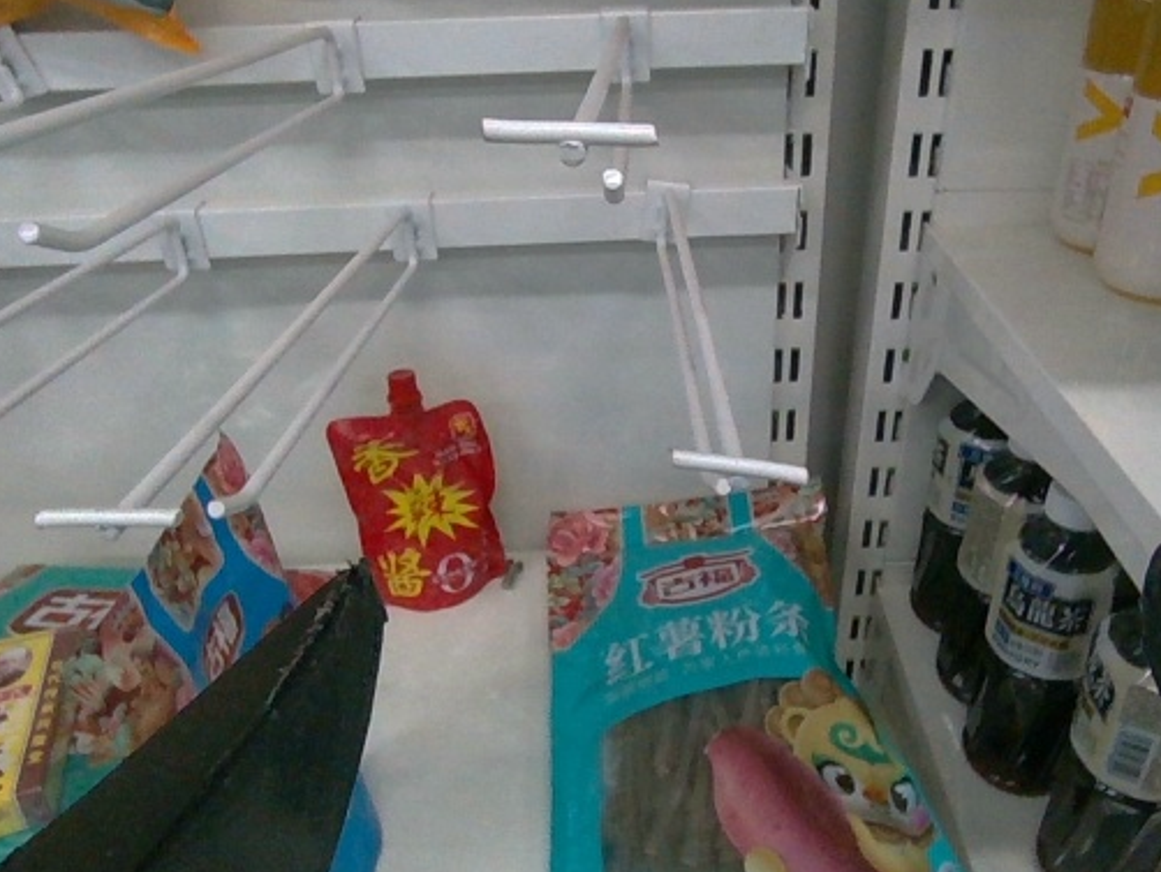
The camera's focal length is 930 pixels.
[request] Estimate the width of the red pouch near (412, 466): is it above 130 mm?
(a) Yes
(b) No
[reply] b
[request] in the image, relative to the dark cola bottle near (1055, 584), is the teal noodle packet near (731, 792) left or right?
(a) right
(b) left
[reply] b
[request] For a robot that picked up the red pouch near (412, 466), which way would it carry it to reach the teal noodle packet near (731, 792), left or right in the frame?
(a) left
(b) right
[reply] b
